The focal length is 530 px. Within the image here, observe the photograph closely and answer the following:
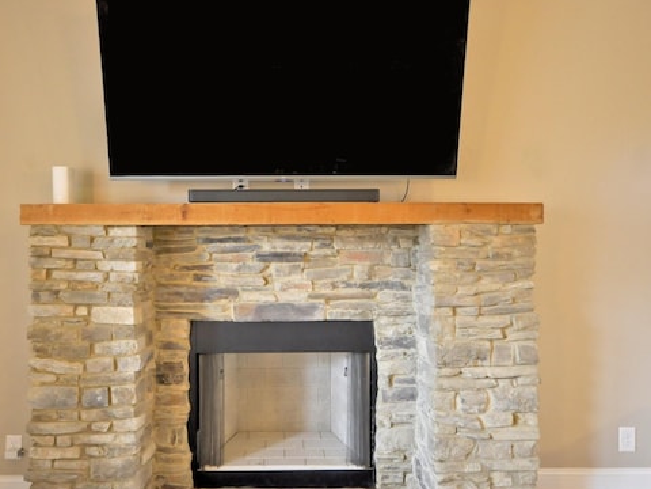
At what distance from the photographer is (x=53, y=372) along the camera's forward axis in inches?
80.0

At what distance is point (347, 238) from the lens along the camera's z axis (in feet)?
7.84

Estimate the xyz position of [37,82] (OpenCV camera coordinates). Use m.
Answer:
(-1.29, -0.73, 2.27)

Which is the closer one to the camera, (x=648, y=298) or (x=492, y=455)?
(x=492, y=455)

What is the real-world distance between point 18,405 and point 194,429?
82cm

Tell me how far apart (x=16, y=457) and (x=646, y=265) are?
9.93ft

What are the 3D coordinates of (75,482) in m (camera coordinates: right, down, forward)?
(-1.00, 0.95, 2.07)

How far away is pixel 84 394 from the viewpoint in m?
2.05

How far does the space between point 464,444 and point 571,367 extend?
2.45ft

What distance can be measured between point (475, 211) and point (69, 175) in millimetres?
1680

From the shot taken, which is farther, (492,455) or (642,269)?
(642,269)

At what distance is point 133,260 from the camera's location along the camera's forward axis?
2.05 m

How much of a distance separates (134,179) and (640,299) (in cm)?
236

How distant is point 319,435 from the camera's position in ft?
8.64

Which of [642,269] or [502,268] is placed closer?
[502,268]

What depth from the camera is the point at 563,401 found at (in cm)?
259

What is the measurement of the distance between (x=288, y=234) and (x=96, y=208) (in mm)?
811

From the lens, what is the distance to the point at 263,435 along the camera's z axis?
261 centimetres

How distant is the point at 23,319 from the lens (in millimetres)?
2344

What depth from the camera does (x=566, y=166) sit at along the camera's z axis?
2521 millimetres

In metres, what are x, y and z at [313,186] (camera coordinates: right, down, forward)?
(-0.05, -0.26, 2.40)
